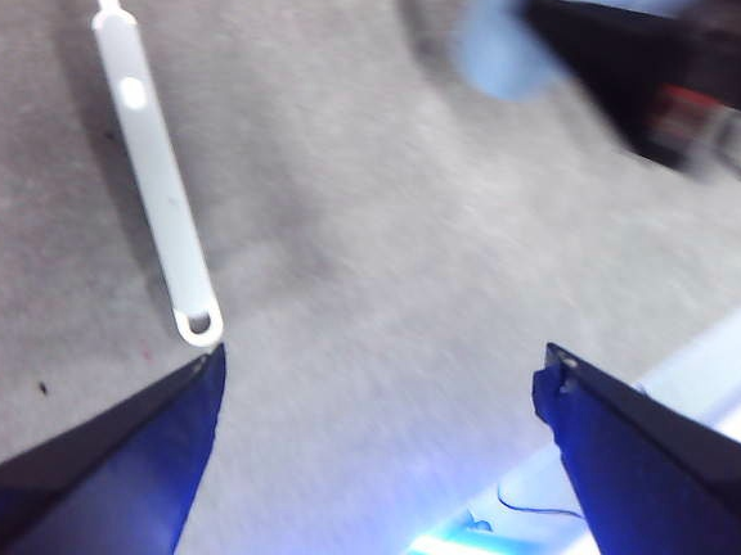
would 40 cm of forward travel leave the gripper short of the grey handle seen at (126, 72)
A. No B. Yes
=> A
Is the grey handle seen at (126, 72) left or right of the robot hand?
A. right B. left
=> B
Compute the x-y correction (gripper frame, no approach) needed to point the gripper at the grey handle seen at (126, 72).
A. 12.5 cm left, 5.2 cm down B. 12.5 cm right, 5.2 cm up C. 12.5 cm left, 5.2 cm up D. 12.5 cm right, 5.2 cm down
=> C
